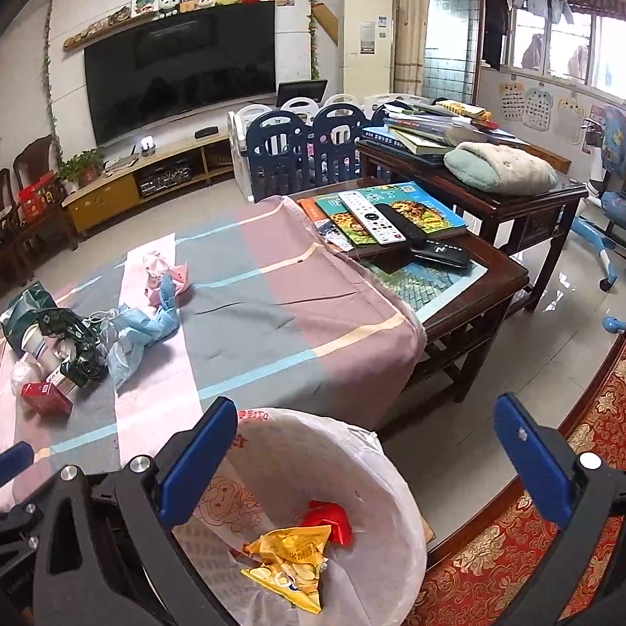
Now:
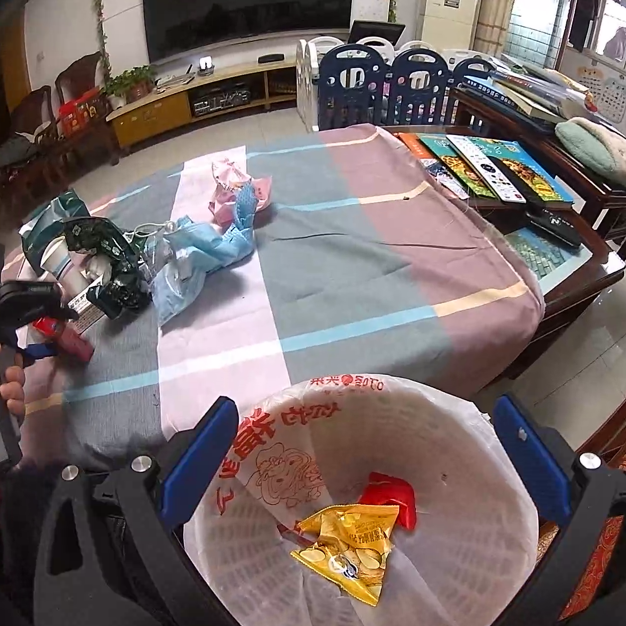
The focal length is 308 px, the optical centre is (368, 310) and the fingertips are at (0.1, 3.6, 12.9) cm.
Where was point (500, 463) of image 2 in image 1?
[373, 470]
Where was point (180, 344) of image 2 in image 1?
[130, 402]
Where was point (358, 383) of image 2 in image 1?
[249, 415]
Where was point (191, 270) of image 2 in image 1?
[131, 345]
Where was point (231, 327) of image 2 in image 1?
[164, 386]
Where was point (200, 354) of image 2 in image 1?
[144, 407]
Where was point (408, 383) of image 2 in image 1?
[288, 412]
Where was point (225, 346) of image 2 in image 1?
[161, 400]
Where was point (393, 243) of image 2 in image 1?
[285, 303]
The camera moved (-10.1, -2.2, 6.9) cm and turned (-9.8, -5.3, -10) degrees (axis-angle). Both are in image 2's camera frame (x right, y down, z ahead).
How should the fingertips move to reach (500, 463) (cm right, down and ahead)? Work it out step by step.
In image 1: (373, 470)
Lens distortion: too large to triangulate
Estimated depth ≈ 21.1 cm
Right of the camera ≈ 10.8 cm
Down from the camera ≈ 12.5 cm
From the fingertips = (right, down, depth) - fingertips = (10.8, 12.5, 21.1) - (0.1, 3.6, 12.9) = (10.7, 8.9, 8.2) cm
Would closing now pinch that exact spot? no
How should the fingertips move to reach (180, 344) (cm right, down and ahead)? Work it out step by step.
In image 1: (130, 402)
Lens distortion: too large to triangulate
Estimated depth ≈ 26.6 cm
Right of the camera ≈ -18.9 cm
Down from the camera ≈ 3.5 cm
From the fingertips = (right, down, depth) - fingertips = (-18.9, 3.5, 26.6) - (0.1, 3.6, 12.9) = (-19.0, -0.1, 13.7) cm
Would closing now pinch that exact spot? no
